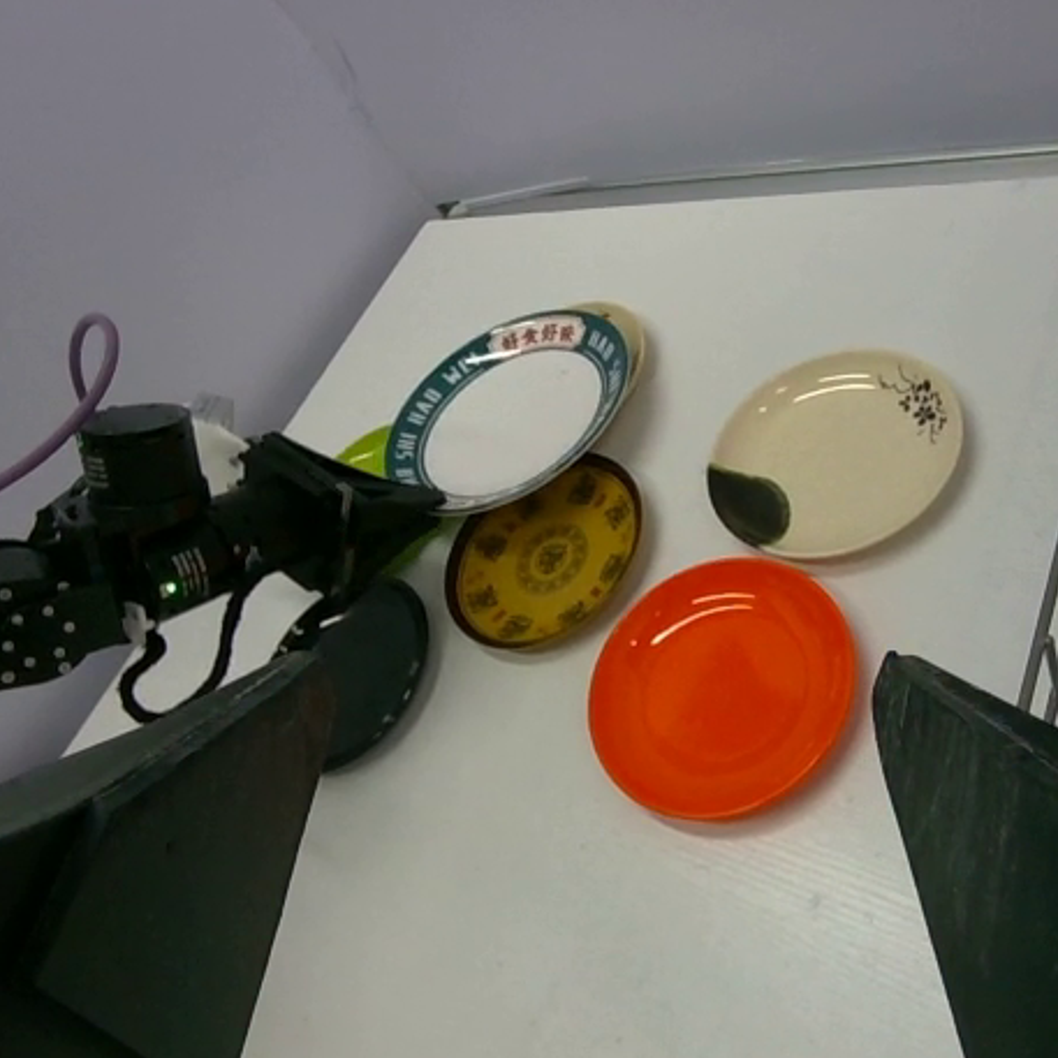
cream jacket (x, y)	not found
breadth of the cream plate at [836, 447]	5.9 inches
orange plate position in the image	[725, 684]
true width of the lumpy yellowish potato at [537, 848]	not in the image
